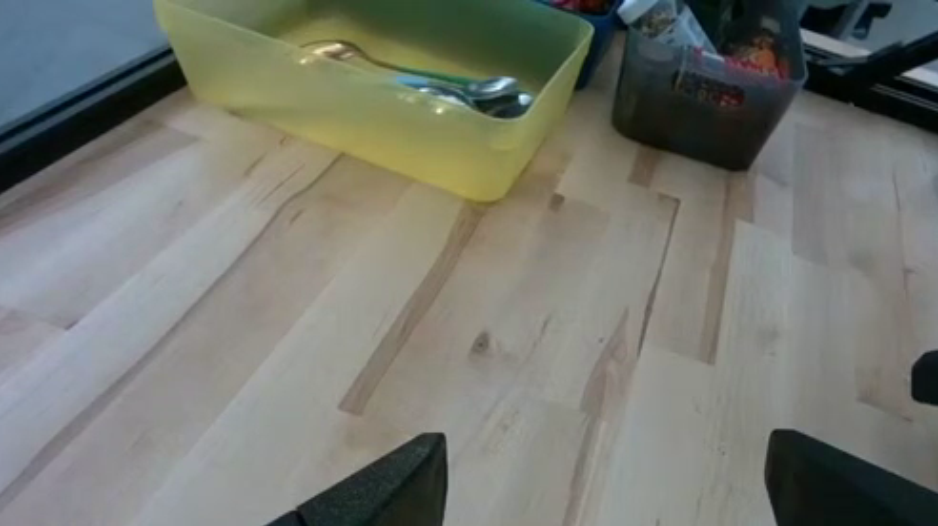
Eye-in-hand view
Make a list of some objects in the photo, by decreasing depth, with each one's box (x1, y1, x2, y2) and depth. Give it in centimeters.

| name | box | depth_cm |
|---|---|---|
| metal spoon | [303, 40, 519, 101] | 48.5 |
| dark gray plastic bin | [612, 0, 806, 170] | 48.1 |
| metal spoon | [479, 91, 534, 118] | 47.4 |
| yellow plastic bin | [154, 0, 593, 202] | 38.3 |

